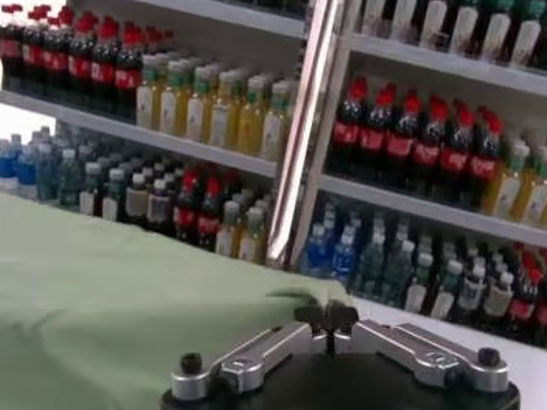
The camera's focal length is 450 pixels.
distant one of the point at column 100, row 295, the point at column 543, row 239 = the point at column 543, row 239
the point at column 339, row 2 depth (from camera) = 99.3 cm
the point at column 203, row 175 to the point at column 472, row 115 straight line = 77.9 cm
extra depth of the point at column 203, row 175 over the point at column 472, row 115 = 21.4 cm
